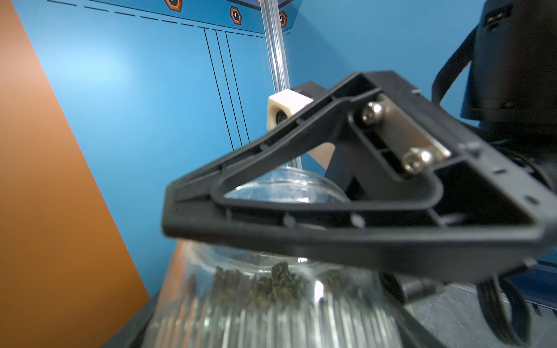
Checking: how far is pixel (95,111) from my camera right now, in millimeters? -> 344 millimeters
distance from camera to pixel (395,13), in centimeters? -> 47.9 centimeters
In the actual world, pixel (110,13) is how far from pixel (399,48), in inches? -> 25.1 inches
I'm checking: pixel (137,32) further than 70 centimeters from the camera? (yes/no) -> No
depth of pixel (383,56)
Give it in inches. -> 20.5 inches
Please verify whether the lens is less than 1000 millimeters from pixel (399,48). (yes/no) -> Yes
